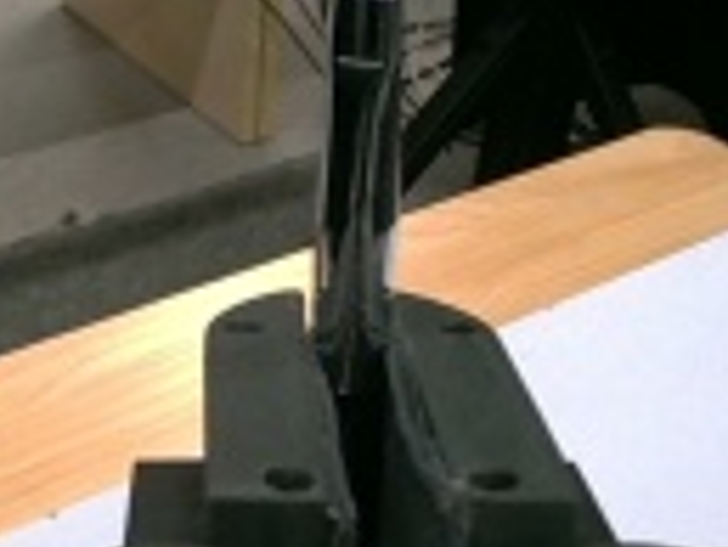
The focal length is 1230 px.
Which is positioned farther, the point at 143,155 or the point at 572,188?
the point at 143,155

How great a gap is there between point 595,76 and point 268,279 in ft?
3.72

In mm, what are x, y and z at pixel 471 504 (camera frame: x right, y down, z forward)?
(7, 15, 78)

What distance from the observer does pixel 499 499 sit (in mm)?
78

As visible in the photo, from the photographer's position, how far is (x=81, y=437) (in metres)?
0.40

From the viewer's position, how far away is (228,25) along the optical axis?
1709 millimetres

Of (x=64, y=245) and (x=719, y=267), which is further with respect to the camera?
(x=64, y=245)

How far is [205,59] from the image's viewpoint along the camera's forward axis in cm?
178.4

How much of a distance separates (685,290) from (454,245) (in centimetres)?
9.6

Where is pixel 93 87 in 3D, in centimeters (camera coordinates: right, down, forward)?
(-42.2, -28.8, 187.6)

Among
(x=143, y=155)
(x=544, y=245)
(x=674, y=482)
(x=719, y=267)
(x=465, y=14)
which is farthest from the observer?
(x=143, y=155)

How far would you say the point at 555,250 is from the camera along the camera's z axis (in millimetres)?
525

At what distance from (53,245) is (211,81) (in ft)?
1.31

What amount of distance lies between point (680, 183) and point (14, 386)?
1.057ft

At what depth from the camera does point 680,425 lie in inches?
16.18

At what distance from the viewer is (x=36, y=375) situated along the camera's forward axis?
0.42 meters

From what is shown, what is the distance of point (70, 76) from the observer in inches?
74.91

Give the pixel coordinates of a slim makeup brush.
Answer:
[358, 132]
